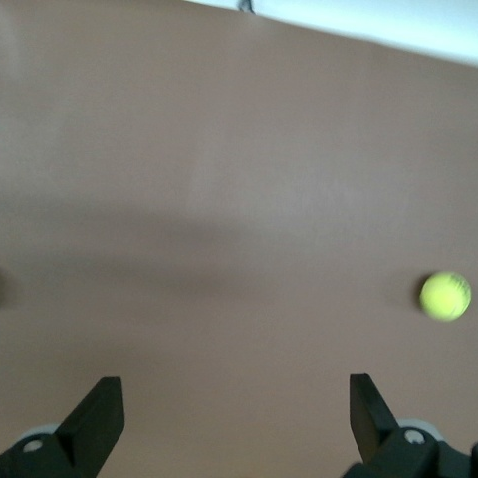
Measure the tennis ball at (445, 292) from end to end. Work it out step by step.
Physical size ≈ 7.2 cm
Edge pixels: (445, 272), (445, 321)
Size in the image = 321 − 272 = 49 px
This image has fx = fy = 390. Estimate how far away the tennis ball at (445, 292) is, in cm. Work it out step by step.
Depth = focal length × physical size / size in the image = 390 × 7.2 / 49 = 57.3 cm
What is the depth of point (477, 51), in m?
0.569
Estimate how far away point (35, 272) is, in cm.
58.5
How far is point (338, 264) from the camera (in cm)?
59.7
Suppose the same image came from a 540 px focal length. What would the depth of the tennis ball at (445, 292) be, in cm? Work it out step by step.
Depth = focal length × physical size / size in the image = 540 × 7.2 / 49 = 79.3 cm
